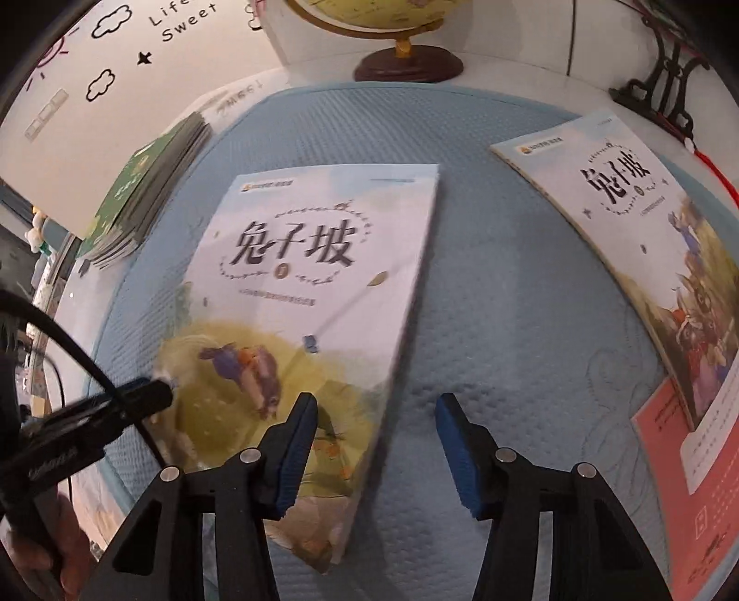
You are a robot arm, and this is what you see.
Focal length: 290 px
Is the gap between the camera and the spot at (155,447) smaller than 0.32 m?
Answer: Yes.
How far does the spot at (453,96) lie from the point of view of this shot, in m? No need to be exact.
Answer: 0.18
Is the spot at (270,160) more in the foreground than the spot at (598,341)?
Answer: No.
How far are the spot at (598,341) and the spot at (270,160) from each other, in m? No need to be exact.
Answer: 0.26
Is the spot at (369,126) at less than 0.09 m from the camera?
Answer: No.
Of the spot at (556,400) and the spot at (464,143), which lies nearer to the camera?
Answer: spot at (556,400)
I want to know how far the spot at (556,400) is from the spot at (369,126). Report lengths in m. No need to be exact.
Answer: 0.22
